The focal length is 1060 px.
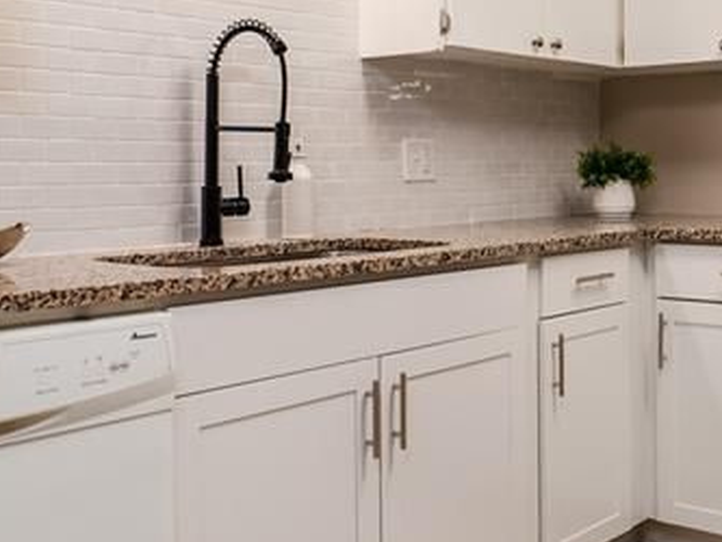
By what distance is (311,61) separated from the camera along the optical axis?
9.51 feet

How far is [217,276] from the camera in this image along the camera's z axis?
6.53 ft

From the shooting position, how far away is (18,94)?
237cm

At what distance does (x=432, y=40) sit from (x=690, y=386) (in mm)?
1177

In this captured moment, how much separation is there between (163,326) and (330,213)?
1.10 meters

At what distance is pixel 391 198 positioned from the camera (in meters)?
3.09

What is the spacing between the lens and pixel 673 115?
353 cm

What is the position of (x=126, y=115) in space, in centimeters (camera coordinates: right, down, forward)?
(-49, -35, 253)

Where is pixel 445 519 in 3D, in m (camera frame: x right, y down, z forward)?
(0.20, 0.54, 2.42)

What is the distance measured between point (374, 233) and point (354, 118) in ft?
1.06

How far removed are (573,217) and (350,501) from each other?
1.70 meters

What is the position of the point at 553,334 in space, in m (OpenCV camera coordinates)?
(0.49, 0.16, 2.66)

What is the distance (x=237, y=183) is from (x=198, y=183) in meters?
0.11

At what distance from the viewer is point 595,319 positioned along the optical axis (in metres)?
2.77

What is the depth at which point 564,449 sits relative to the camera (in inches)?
107

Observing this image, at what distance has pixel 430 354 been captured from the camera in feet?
7.73

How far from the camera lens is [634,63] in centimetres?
329

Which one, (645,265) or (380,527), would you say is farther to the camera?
(645,265)

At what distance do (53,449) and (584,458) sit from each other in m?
1.44
